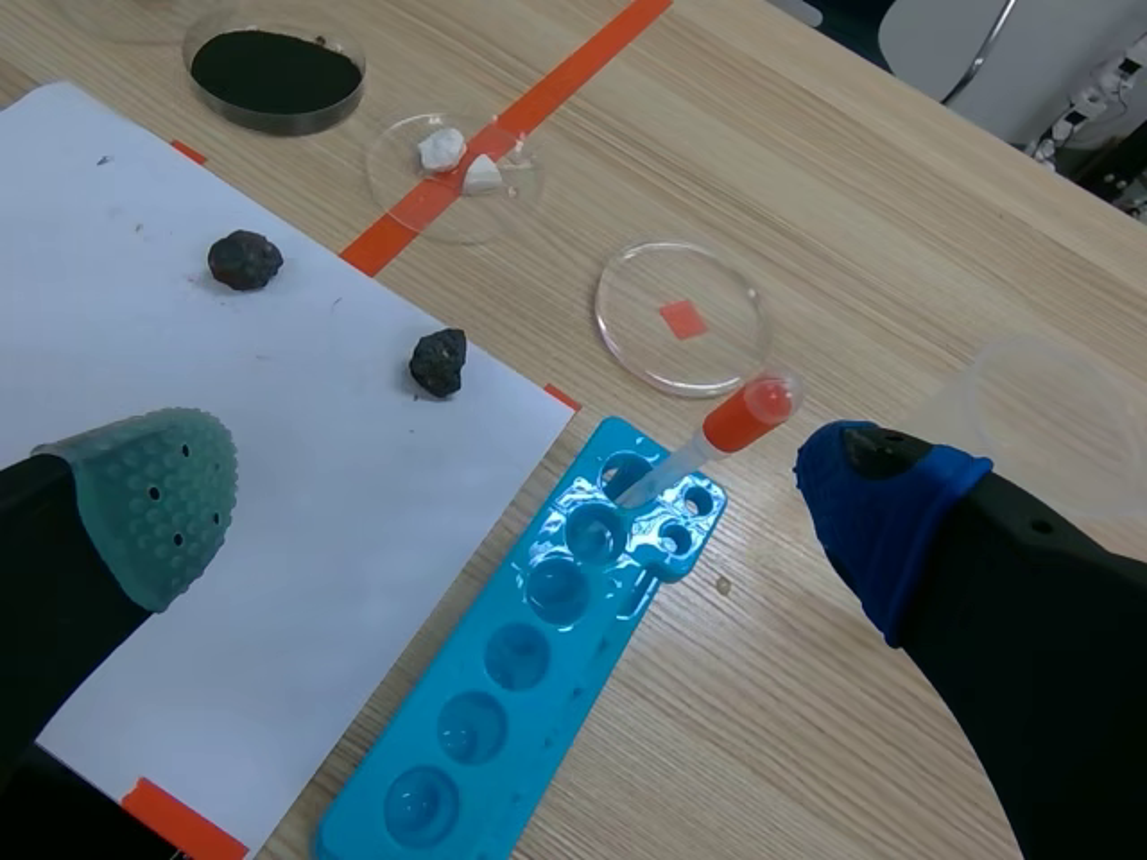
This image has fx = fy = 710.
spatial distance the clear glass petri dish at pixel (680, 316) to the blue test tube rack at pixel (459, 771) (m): 0.241
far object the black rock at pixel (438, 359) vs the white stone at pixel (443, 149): white stone
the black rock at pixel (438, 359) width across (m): 0.022
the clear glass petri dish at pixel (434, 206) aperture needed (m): 0.090
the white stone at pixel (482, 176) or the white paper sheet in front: white paper sheet
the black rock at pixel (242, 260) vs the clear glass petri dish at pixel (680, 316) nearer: black rock
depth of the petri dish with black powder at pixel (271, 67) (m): 0.361
